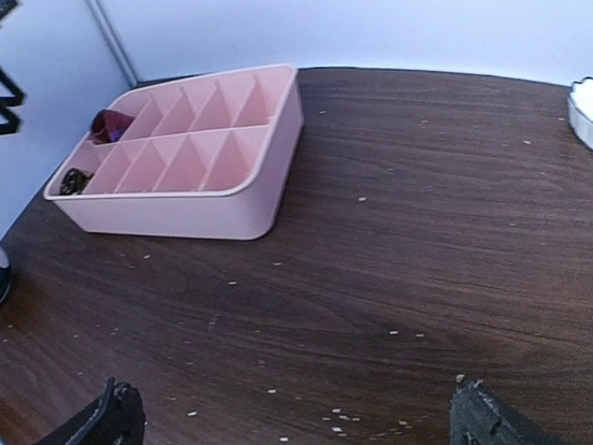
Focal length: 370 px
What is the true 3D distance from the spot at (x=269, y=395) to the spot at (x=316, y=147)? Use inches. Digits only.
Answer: 11.8
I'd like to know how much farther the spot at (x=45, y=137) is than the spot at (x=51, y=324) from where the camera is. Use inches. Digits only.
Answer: 9.9
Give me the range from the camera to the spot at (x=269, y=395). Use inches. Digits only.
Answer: 10.7
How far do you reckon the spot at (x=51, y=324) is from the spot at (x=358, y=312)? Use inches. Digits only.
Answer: 14.2
